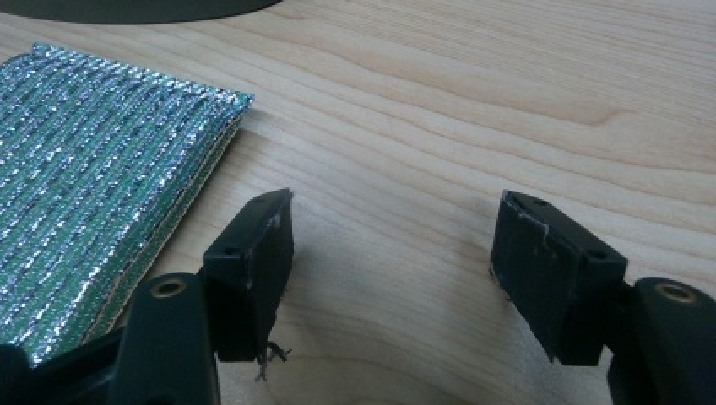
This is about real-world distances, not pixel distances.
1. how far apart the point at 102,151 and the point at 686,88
0.209 m
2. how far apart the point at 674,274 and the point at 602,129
0.054 m
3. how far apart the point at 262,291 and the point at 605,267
0.061 m
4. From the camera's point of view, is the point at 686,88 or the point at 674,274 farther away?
The point at 686,88
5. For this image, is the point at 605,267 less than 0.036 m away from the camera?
No
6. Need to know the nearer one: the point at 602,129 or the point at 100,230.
The point at 100,230
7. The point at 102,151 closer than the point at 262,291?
No
